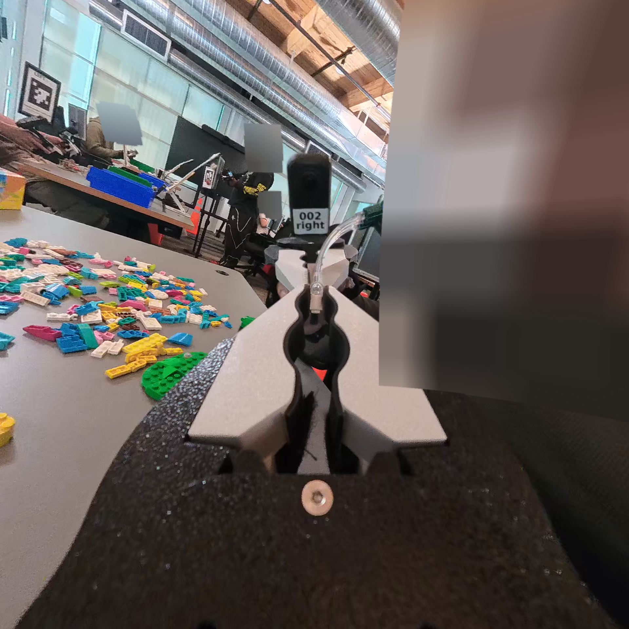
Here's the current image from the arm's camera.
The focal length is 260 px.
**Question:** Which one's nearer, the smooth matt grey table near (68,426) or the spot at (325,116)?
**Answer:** smooth matt grey table near (68,426)

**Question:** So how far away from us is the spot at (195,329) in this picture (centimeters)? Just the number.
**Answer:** 35.2

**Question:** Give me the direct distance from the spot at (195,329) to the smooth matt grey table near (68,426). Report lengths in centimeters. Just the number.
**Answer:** 19.0

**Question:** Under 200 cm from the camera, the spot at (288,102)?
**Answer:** No.

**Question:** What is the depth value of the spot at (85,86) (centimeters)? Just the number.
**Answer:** 489.2

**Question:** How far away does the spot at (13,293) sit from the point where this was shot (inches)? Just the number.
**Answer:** 10.6

